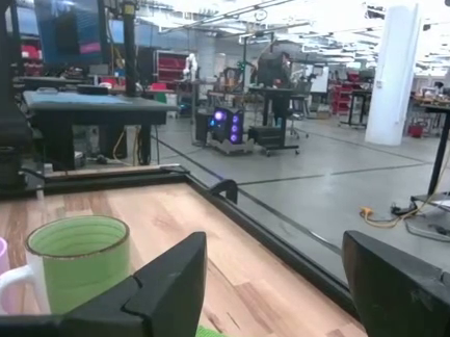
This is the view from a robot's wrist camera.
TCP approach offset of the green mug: 14.0 centimetres
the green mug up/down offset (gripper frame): Down: 9.9 centimetres
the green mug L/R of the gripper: Left
